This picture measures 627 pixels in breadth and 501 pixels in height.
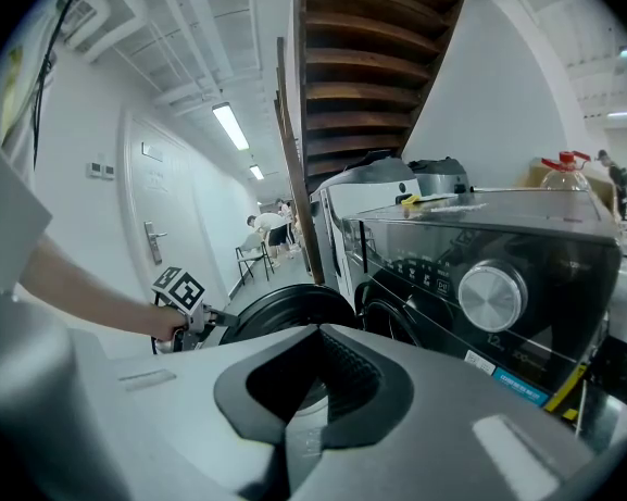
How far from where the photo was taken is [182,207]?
157.1cm

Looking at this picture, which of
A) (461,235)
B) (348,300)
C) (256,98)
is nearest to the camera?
(461,235)

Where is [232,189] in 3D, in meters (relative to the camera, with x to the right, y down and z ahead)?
(-1.747, -1.287, 3.209)

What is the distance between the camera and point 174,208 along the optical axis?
4.714 ft

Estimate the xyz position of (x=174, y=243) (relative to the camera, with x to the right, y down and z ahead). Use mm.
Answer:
(-1398, -58, 1387)

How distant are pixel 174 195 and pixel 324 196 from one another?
1.68 metres

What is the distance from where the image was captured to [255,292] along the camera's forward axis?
2.26m

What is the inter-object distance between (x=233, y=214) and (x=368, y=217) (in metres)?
3.33

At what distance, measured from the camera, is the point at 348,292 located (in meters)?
0.95

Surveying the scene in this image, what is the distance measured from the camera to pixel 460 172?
882 mm

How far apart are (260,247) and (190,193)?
133.7 cm

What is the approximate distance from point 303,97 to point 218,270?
87.23 inches

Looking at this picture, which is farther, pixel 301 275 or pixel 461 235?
pixel 301 275

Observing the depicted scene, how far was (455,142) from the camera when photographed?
939mm

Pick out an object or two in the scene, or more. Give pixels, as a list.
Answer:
- dial [491, 292]

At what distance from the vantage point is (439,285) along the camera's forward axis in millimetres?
166

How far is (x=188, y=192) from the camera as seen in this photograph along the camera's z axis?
1716mm
